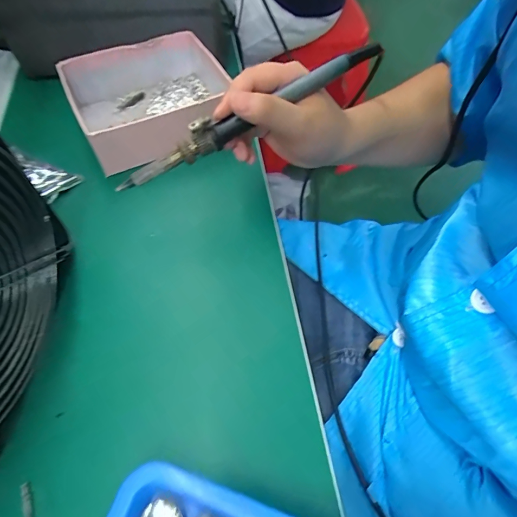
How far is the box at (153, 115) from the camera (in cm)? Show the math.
Edges: (78, 123), (221, 65)
Real size: about 17.9 cm
Size in the image = sqrt((221 - 78)^2 + (123 - 65)^2) = 154 px
Focal length: about 350 px
Depth = focal length * real size / size in the image = 350 * 17.9 / 154 = 40.7 cm
